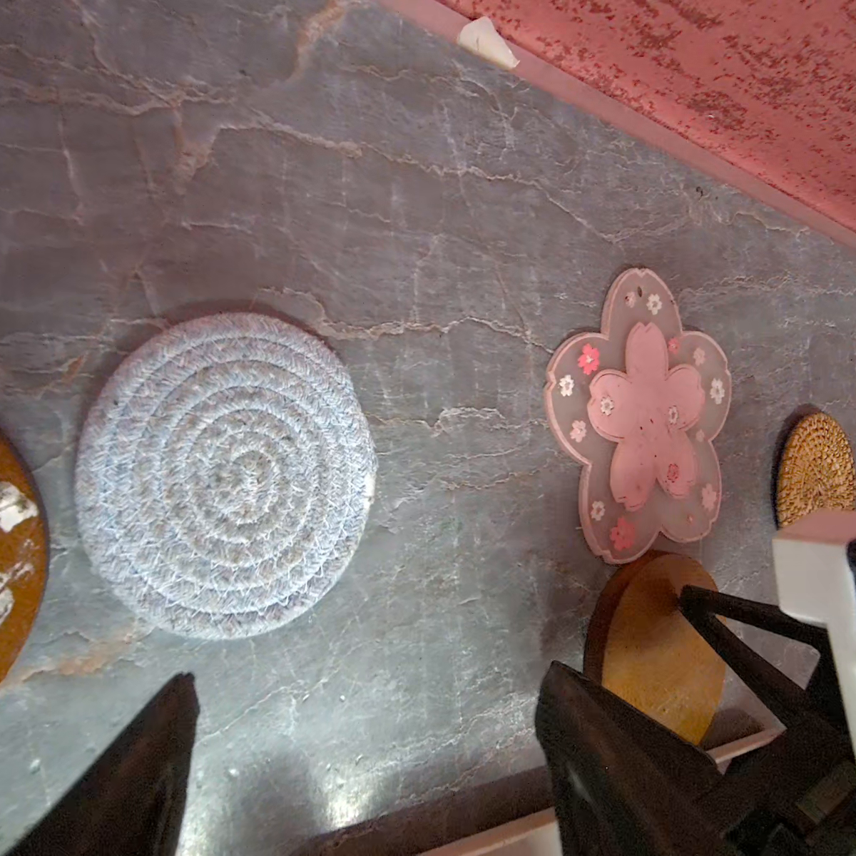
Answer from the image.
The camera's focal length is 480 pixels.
(1) From the camera's view, which way would the brown disc have to be slid to move it away from the gripper, left or right?
Solution: Right.
(2) Measuring each object's horizontal distance from the right edge of the image, which is farther, the grey woven round or the brown disc?
Solution: The grey woven round.
(3) Which of the grey woven round or the brown disc could the wrist camera touch with a shorter straight move?
Solution: The grey woven round.
(4) Would the grey woven round survive a crop that discards everything to the left of the gripper?
Solution: No.
